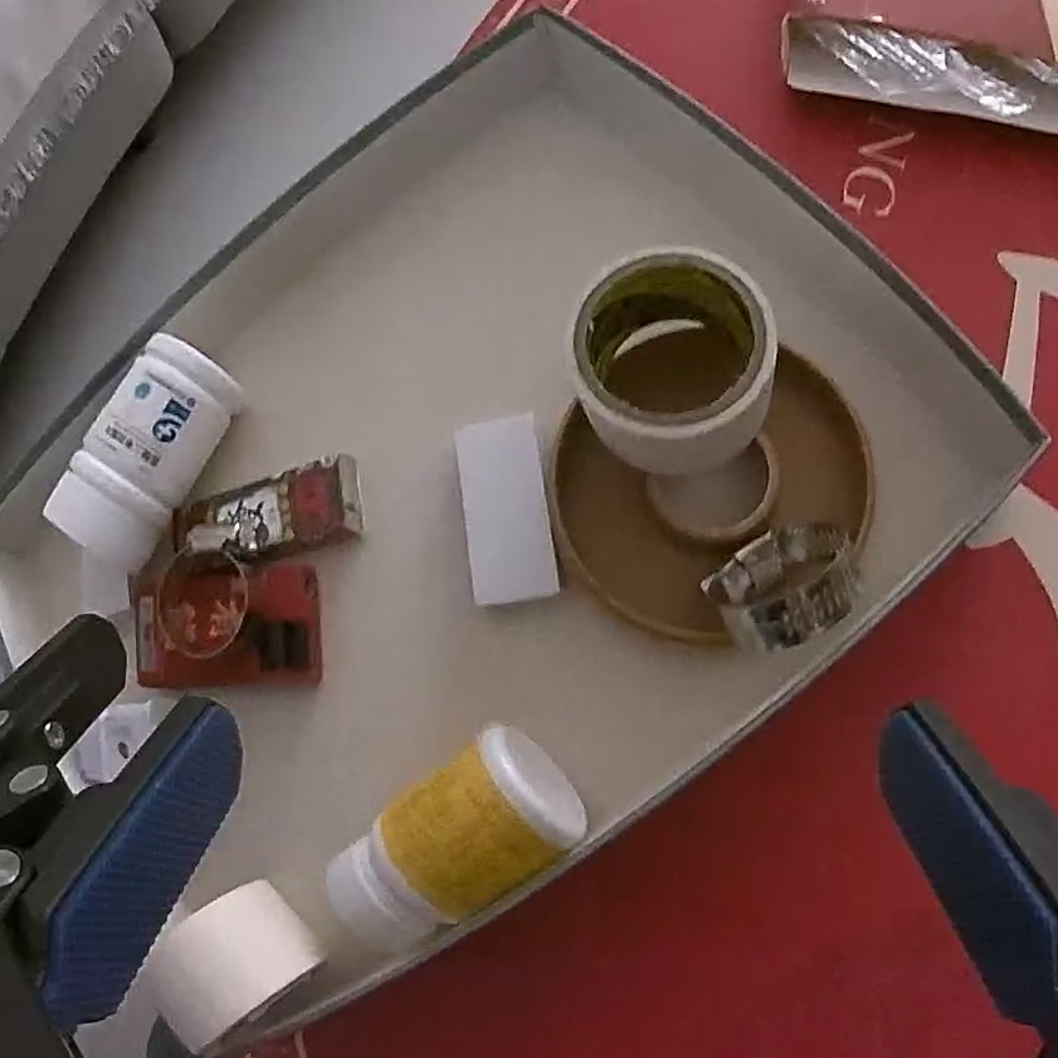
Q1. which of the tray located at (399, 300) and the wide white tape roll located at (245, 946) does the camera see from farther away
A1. The tray

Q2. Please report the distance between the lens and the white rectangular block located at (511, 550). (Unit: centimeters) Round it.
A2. 20 cm

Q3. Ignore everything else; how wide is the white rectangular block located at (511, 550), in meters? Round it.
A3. 0.02 m

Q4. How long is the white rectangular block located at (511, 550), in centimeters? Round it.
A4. 5 cm

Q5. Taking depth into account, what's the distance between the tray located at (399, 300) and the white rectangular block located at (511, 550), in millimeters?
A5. 96 mm

